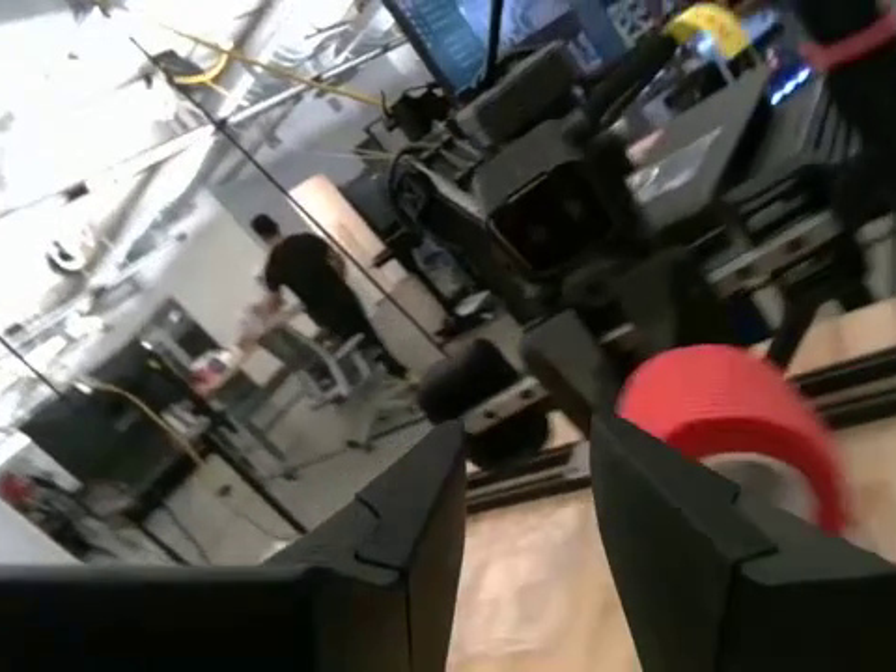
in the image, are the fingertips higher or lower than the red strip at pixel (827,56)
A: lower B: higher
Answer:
A
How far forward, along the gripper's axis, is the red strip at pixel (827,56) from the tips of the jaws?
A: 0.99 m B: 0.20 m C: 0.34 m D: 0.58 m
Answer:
C
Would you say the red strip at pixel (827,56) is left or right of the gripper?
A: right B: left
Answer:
A
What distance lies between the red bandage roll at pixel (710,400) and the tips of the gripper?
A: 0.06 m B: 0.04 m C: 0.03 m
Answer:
A
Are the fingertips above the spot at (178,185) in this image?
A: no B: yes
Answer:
A
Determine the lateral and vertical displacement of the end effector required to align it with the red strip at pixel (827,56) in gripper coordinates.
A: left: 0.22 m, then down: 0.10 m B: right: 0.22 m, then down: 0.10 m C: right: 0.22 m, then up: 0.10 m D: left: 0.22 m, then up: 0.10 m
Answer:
C
